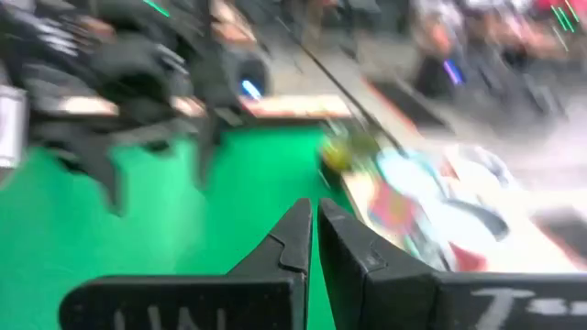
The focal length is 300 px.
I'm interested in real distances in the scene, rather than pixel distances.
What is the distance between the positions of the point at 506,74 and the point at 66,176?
3644 millimetres

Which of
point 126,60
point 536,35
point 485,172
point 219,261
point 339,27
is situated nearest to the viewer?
point 126,60

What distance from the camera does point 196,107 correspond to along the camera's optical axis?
0.946ft

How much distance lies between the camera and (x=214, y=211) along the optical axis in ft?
1.69

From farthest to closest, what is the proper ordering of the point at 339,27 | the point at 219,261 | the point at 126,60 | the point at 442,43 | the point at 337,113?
the point at 339,27 → the point at 442,43 → the point at 337,113 → the point at 219,261 → the point at 126,60

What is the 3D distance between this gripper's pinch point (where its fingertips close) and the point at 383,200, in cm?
19.6

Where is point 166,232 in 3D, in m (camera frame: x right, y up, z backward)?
(-0.195, -0.107, -0.466)

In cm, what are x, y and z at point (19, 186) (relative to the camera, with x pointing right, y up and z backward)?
(-47.2, -4.0, -51.6)

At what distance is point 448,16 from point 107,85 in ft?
13.63

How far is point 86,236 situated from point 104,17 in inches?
12.81

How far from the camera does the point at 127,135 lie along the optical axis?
28.7cm

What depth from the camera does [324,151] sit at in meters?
0.59

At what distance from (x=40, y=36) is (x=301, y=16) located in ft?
14.05

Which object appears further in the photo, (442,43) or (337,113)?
(442,43)

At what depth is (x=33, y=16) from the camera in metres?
0.56

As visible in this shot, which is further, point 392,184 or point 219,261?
point 219,261

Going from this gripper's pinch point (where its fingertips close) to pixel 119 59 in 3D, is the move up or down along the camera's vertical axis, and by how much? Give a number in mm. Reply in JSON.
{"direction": "up", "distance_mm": 105}

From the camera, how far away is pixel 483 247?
197 mm

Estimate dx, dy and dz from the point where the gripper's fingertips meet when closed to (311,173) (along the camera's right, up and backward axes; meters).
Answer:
(0.032, -0.003, -0.531)

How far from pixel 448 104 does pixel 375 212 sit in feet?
11.76

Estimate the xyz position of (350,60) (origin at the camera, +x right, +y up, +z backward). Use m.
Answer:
(0.881, 1.528, -4.447)

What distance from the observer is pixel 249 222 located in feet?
1.65

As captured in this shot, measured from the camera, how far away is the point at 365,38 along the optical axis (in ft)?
15.28

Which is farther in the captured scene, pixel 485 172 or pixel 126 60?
pixel 485 172

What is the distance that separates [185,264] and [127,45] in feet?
0.97

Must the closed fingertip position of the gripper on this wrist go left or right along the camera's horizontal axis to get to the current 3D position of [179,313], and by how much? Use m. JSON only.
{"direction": "left", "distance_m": 0.024}

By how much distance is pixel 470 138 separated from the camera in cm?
277.0
